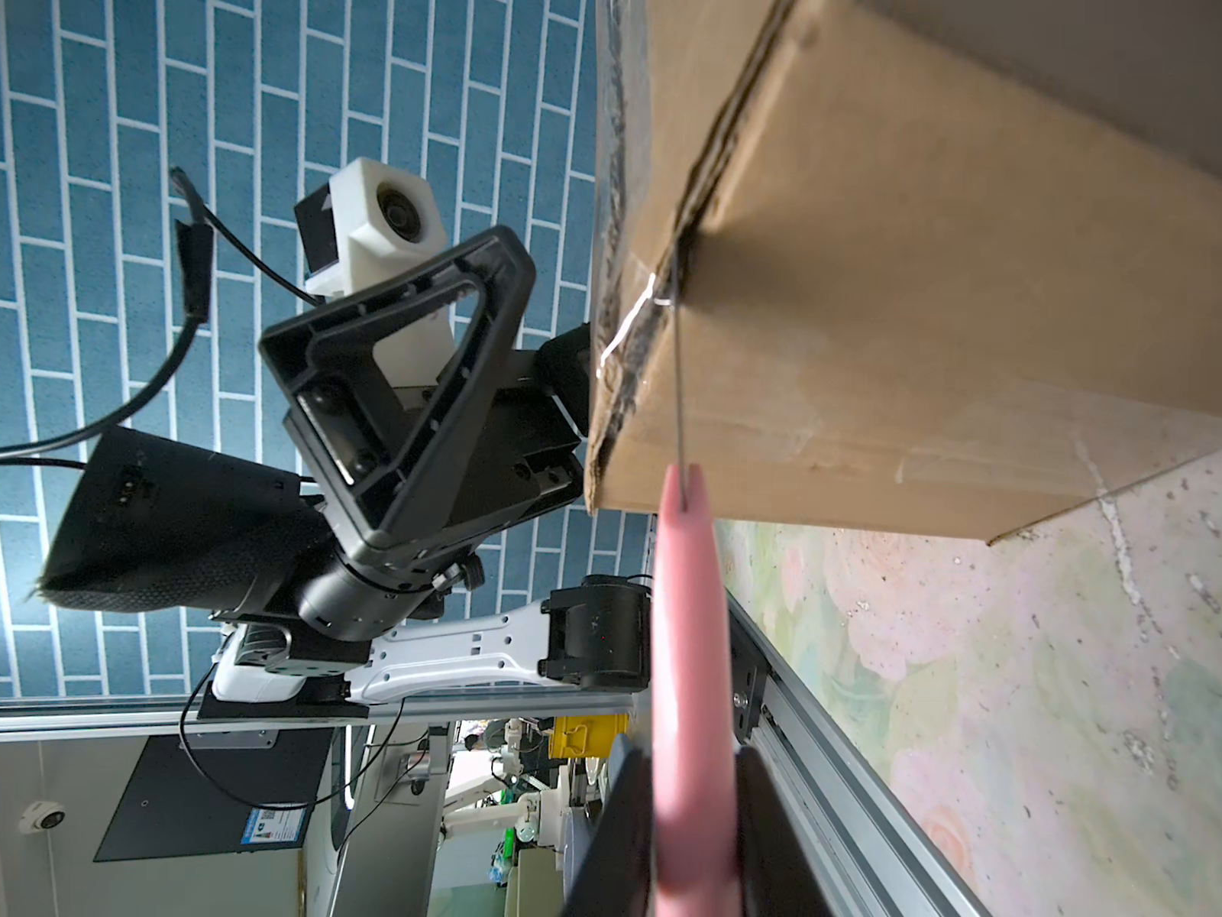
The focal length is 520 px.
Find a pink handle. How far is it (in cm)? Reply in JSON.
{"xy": [696, 870], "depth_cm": 6.6}
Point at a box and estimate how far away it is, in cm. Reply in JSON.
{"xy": [1032, 234], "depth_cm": 7.3}
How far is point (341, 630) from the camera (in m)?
0.217
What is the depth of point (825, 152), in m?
0.062
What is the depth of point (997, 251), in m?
0.075
